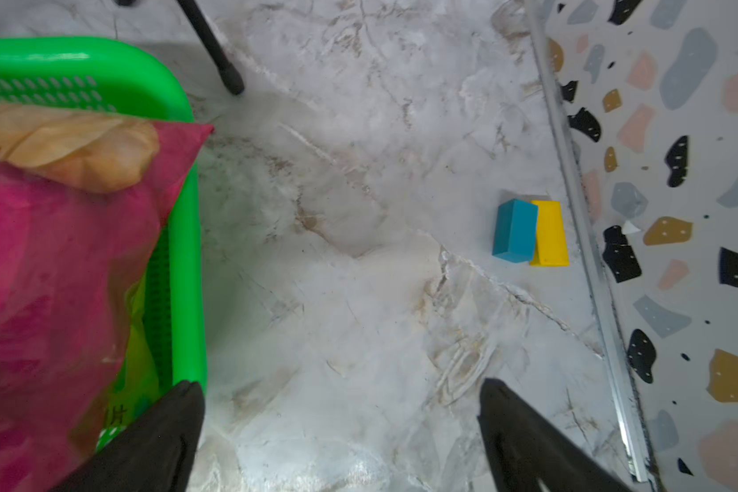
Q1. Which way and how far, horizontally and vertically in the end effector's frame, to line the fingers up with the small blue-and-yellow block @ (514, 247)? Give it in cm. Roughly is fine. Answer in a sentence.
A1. Move the gripper 15 centimetres to the right and 5 centimetres down.

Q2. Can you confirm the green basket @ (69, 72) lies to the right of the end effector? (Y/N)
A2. N.

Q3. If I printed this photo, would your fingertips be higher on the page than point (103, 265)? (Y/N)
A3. N.

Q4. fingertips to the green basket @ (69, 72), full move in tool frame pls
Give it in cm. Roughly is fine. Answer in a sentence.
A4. It's 18 centimetres to the left, 8 centimetres up and 15 centimetres forward in the gripper's frame.

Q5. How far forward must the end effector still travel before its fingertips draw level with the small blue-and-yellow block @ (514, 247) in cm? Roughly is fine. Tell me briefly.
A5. Estimated 17 centimetres.

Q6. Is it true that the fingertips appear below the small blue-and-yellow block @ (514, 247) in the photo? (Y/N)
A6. Y.

